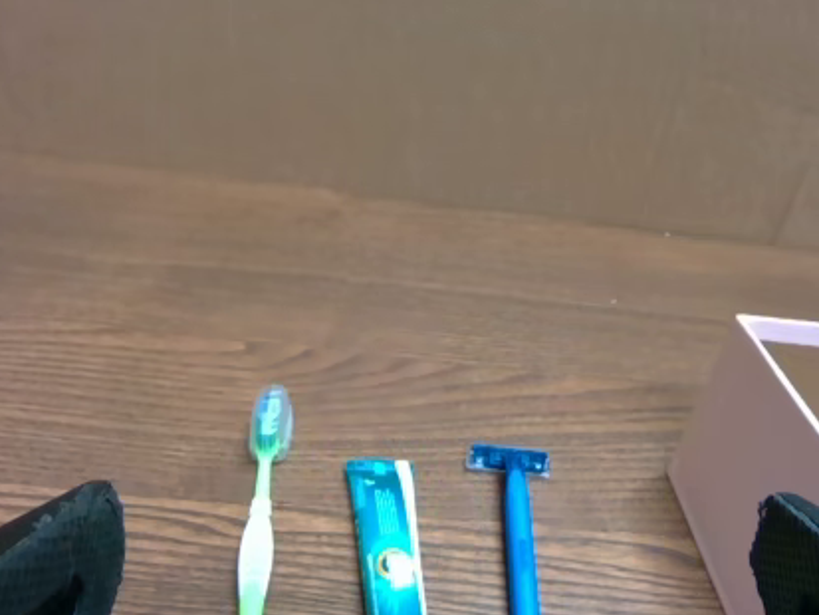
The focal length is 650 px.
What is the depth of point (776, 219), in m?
0.63
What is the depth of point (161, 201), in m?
0.54
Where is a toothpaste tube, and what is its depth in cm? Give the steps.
Pixel: (383, 487)
Opposite edges: (359, 554), (416, 548)
Size in pixels = √((416 − 359)² + (554 − 548)²) = 57 px
Real size ≈ 2.4 cm
Distance from the camera = focal length × real size / size in pixels = 650 × 2.4 / 57 = 27.4 cm
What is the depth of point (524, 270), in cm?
52.6
